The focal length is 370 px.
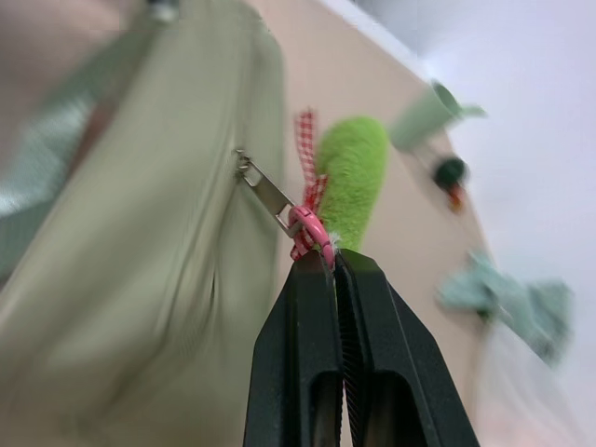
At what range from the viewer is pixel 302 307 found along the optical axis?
69mm

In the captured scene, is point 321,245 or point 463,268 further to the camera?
point 463,268

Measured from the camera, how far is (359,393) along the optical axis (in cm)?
6.5

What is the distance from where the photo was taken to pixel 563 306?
0.486 meters

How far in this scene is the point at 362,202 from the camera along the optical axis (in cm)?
11.5

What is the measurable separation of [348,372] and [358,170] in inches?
2.53

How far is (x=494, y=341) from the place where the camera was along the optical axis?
1.430ft

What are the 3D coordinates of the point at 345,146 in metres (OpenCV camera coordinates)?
(0.017, -0.025, 0.117)

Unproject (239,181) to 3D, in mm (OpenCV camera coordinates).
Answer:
(-21, -17, 140)

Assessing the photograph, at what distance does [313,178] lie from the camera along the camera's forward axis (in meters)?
0.124

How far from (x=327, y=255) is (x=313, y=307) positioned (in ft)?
0.098

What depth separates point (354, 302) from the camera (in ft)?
0.239

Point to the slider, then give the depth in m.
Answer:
[248,169], 0.135 m

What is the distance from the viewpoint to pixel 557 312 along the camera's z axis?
1.598ft

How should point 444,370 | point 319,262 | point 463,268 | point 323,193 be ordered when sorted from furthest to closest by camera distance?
point 463,268 > point 323,193 > point 319,262 > point 444,370

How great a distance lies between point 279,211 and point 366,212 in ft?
0.097

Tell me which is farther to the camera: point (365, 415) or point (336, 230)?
point (336, 230)

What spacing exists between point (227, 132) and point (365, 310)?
0.320 ft
